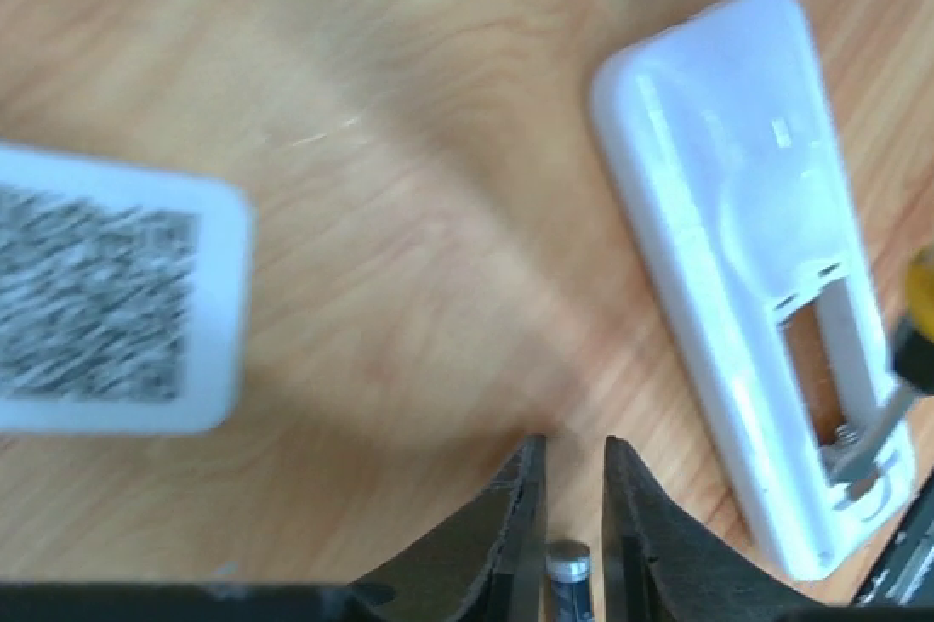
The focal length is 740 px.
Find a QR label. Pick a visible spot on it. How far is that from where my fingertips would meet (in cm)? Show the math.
Where the fingertips would meet: pixel (571, 450), depth ~ 14.9 cm
QR label: pixel (51, 272), depth ~ 8.9 cm
Ahead = object depth - fingertip depth = 8.9 - 14.9 = -6.0 cm
Right of the fingertips ~ -6.3 cm
Down from the fingertips ~ -2.9 cm
Straight-line distance = sqrt(ahead**2 + right**2 + down**2) = sqrt((-6.0)**2 + (-6.3)**2 + (-2.9)**2) = 9.2 cm
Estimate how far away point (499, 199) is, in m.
0.14
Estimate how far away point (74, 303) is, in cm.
9.1
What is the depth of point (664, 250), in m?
0.14
